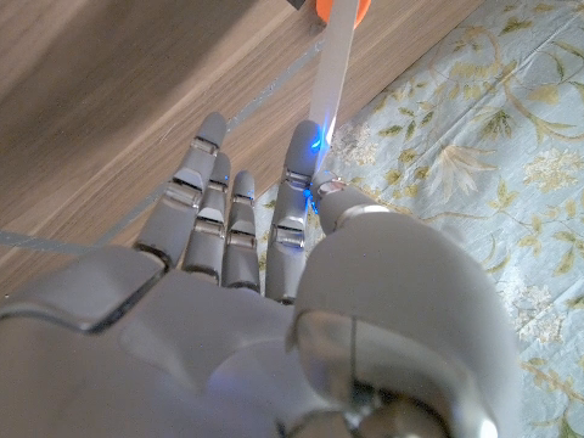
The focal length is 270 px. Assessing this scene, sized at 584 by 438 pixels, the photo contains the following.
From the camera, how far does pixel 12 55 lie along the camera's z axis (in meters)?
0.172

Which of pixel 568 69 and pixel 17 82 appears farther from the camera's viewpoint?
pixel 568 69

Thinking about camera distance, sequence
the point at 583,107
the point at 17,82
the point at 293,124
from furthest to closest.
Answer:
the point at 583,107 → the point at 293,124 → the point at 17,82

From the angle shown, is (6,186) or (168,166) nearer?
(6,186)

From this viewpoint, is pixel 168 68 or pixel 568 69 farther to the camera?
pixel 568 69

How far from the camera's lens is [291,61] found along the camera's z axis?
1.207ft

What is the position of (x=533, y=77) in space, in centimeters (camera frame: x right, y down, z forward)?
(44.5, -24.3, 55.9)

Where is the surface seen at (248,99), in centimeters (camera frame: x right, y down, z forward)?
(-6.0, -14.8, 36.4)

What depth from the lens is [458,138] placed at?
1.882ft

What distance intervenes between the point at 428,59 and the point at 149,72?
60.1 centimetres

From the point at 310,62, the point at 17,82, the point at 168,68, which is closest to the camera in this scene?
the point at 17,82

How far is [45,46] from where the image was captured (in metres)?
0.181

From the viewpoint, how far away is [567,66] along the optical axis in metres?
0.547

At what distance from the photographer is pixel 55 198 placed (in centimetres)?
26.7

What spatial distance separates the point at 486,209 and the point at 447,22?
369 millimetres

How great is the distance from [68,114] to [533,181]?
699mm

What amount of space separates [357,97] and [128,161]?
46.1cm

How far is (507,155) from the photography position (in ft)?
1.778

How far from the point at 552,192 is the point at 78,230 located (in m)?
0.762

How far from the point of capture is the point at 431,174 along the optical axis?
0.576 meters

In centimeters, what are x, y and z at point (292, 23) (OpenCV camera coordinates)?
(-0.1, -20.9, 32.3)

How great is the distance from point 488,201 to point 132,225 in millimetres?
619

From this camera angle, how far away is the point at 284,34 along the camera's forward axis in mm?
327
